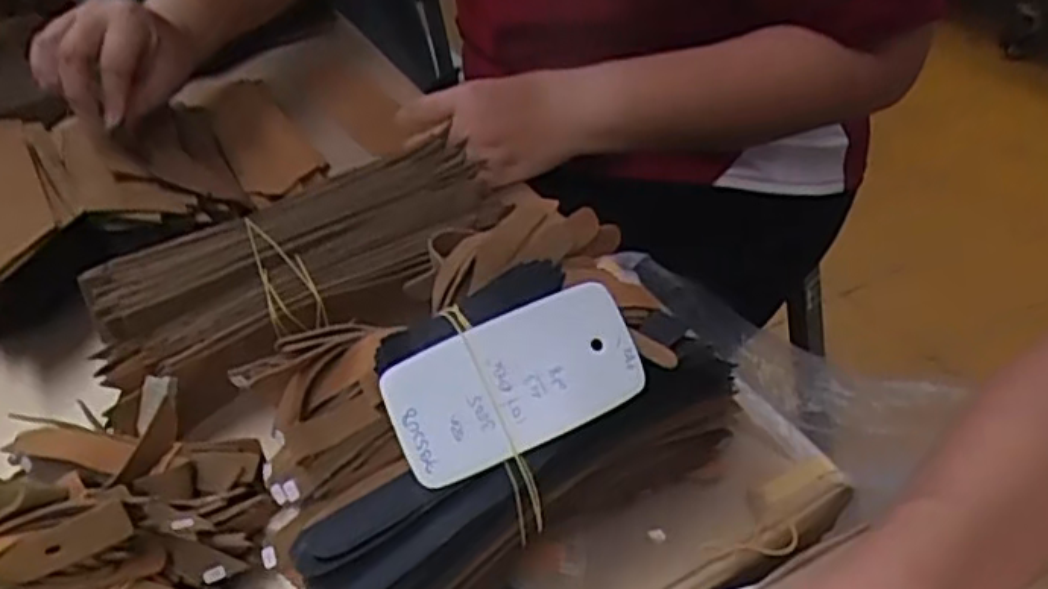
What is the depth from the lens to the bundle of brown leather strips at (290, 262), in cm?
51.2
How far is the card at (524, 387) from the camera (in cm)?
35.8
